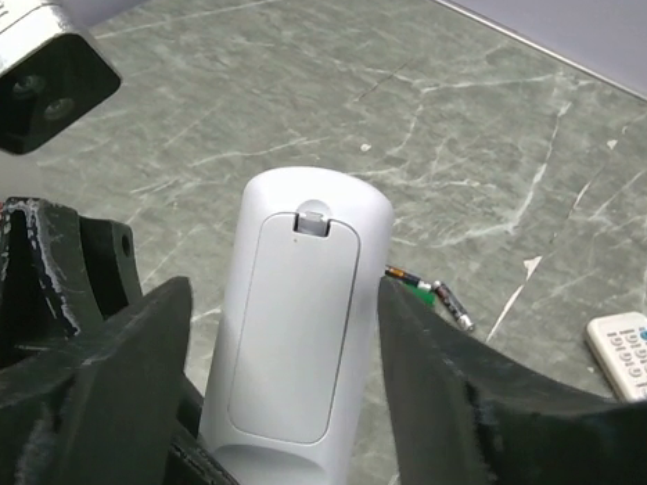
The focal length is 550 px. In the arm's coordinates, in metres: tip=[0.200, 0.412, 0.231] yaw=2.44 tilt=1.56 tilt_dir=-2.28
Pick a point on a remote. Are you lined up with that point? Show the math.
Remote: at (298, 351)
Where the gripper would land if it went straight down: (281, 291)
Offset right in the picture ~ 0.005 m
Offset up in the picture ~ -0.014 m
Picture right, in the arm's axes = (cos(yaw), sin(yaw)) = (cos(2.44), sin(2.44)) = (-0.764, 0.645)
Picture up, in the arm's axes = (-sin(yaw), cos(yaw)) = (-0.645, -0.764)
Move = offset right * picture right + offset up * picture up = 0.005 * (-0.764, 0.645) + (-0.014) * (-0.645, -0.764) = (0.005, 0.014) m
New position = tip + move = (0.200, 0.412) + (0.005, 0.014) = (0.205, 0.426) m
Length of the move = sqrt(0.005**2 + 0.014**2) = 0.015 m
Lined up (within 0.02 m)? 0.015 < 0.02, so yes
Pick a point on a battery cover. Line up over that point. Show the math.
Battery cover: at (284, 323)
Where the gripper would land if it went straight down: (281, 291)
Offset right in the picture ~ 0.001 m
Offset up in the picture ~ -0.007 m
Picture right, in the arm's axes = (cos(yaw), sin(yaw)) = (cos(2.44), sin(2.44)) = (-0.764, 0.645)
Picture up, in the arm's axes = (-sin(yaw), cos(yaw)) = (-0.645, -0.764)
Move = offset right * picture right + offset up * picture up = 0.001 * (-0.764, 0.645) + (-0.007) * (-0.645, -0.764) = (0.004, 0.006) m
New position = tip + move = (0.200, 0.412) + (0.004, 0.006) = (0.204, 0.418) m
Length of the move = sqrt(0.004**2 + 0.006**2) = 0.007 m
Lined up to begin with (within 0.02 m)? 0.007 < 0.02, so yes
